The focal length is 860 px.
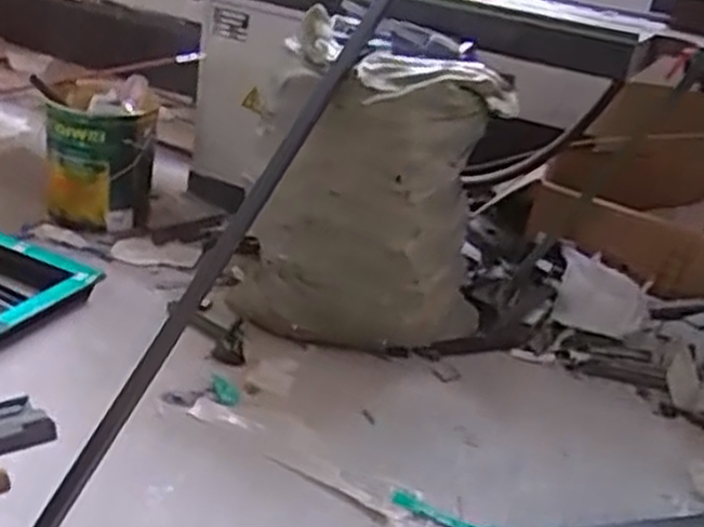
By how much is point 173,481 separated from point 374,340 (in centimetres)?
53.9

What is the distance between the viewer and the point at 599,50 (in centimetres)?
183.8

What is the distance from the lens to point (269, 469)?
150.0 cm

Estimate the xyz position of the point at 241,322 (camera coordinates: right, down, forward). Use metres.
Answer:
(-0.240, 0.129, 1.871)

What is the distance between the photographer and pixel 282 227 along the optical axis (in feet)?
5.735

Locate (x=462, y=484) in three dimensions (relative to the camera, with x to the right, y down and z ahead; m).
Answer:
(0.192, 0.387, 1.536)

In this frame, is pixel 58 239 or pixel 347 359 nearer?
pixel 347 359

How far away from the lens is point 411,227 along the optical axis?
5.500 feet

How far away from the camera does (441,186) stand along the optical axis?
1.668 metres

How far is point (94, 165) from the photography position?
212.2cm

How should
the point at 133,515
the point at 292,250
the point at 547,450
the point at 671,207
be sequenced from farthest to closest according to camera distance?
the point at 671,207 → the point at 292,250 → the point at 547,450 → the point at 133,515

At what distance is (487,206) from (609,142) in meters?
0.383

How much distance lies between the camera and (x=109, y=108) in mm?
2080

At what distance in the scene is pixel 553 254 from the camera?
7.159 feet

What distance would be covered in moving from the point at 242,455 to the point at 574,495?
22.75 inches

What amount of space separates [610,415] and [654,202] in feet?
3.217

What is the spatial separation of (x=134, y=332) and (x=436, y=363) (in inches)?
25.67

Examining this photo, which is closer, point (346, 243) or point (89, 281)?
point (346, 243)

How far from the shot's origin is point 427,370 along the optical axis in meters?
1.867

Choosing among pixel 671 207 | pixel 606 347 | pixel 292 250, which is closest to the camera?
pixel 292 250

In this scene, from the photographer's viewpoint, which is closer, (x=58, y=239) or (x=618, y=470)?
(x=618, y=470)

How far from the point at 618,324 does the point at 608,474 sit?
52.1cm

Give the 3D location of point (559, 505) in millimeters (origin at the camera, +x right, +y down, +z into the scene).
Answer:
(347, 407, 1487)
